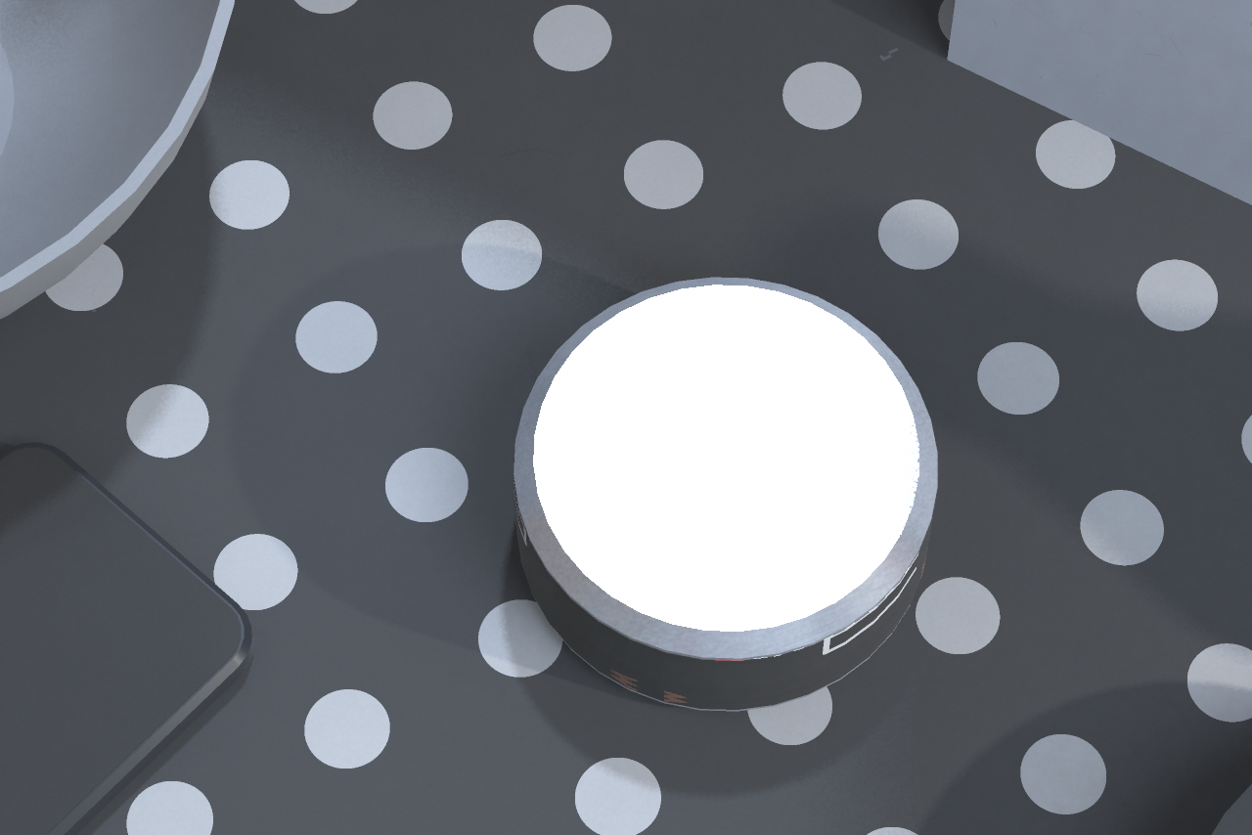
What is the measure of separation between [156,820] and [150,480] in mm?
76

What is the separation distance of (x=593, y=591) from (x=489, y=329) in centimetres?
8.6

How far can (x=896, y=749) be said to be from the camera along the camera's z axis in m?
0.801

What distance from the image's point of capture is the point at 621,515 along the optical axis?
0.785 m

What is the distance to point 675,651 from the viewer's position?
30.57 inches

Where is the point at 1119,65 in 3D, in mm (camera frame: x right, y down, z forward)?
(104, -74, 840)

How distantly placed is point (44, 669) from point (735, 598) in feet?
0.462

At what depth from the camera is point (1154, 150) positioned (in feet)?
2.821

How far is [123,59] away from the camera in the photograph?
85.5 centimetres

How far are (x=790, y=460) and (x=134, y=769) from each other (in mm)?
145

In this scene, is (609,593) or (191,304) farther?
(191,304)

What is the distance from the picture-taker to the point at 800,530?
78.4cm

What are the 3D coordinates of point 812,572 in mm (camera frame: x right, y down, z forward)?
(37, 30, 780)

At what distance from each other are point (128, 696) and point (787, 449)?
0.463 feet

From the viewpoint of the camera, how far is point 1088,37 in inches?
32.96

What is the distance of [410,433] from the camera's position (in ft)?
2.732

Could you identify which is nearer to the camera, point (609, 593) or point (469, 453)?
point (609, 593)

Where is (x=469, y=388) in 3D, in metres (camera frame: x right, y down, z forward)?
(-0.033, -0.006, 0.837)

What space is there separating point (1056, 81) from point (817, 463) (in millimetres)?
119

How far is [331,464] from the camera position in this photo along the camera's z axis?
32.65 inches
